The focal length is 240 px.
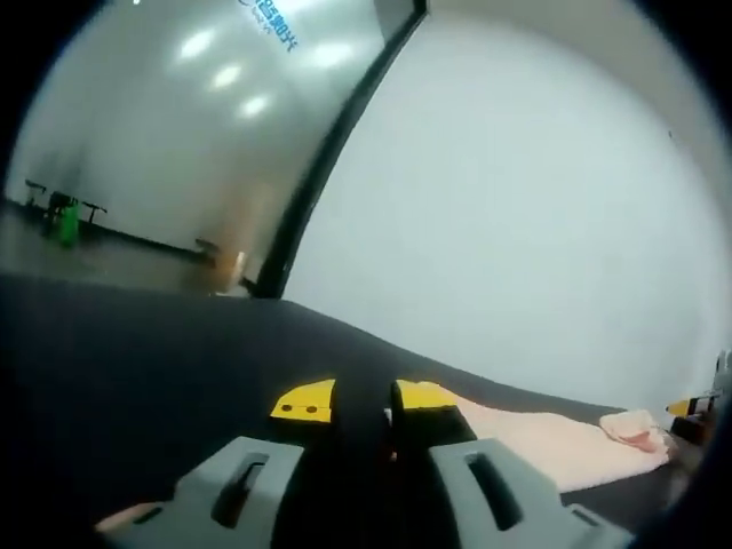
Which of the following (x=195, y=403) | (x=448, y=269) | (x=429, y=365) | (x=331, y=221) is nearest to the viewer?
(x=195, y=403)

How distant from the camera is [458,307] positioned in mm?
546

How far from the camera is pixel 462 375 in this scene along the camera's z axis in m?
0.469

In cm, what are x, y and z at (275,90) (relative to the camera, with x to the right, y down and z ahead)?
(-20.8, -40.1, 38.3)

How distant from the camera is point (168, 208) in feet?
0.974

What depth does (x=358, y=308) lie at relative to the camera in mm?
599

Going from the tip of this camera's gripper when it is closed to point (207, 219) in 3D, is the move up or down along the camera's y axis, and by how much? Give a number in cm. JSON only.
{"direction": "up", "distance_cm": 16.4}

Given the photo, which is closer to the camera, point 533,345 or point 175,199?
point 175,199

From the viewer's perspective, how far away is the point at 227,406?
0.125 m

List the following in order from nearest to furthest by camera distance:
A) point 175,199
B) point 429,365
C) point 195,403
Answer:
point 195,403 → point 175,199 → point 429,365

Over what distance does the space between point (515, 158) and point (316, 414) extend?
0.749m

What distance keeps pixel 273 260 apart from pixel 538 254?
2.317 feet

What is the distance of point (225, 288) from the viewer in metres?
0.521

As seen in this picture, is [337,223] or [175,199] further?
[337,223]

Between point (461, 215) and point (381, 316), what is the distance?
322mm

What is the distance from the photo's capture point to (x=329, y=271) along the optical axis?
0.626 meters

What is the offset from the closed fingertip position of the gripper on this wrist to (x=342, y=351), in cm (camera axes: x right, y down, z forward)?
(-4.1, 6.7, 23.3)

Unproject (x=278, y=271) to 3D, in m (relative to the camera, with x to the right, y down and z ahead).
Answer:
(-0.256, -0.010, 0.639)

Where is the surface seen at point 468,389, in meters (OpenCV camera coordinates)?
(0.175, 0.205, 0.376)

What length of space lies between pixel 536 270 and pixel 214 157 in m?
0.759

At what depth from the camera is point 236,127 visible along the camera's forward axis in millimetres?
353

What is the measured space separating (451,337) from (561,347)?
315 mm

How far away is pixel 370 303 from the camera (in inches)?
23.41

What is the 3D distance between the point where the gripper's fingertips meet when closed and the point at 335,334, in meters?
0.332

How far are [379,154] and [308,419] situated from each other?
691 millimetres

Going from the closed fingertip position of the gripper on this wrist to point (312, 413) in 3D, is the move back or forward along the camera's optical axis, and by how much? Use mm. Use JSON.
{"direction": "back", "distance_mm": 46}

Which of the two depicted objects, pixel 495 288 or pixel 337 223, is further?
pixel 337 223
